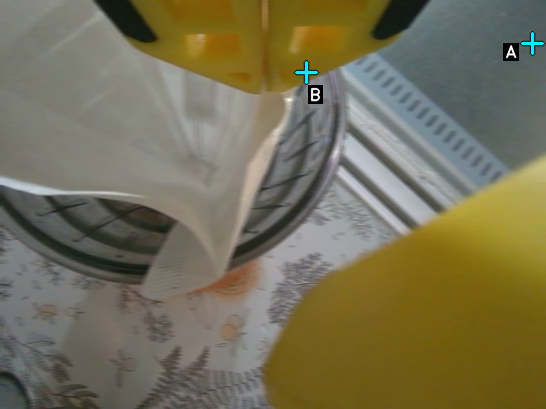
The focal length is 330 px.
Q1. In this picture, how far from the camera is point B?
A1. 77 mm

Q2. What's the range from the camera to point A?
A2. 362 mm

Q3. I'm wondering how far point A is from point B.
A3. 425 mm

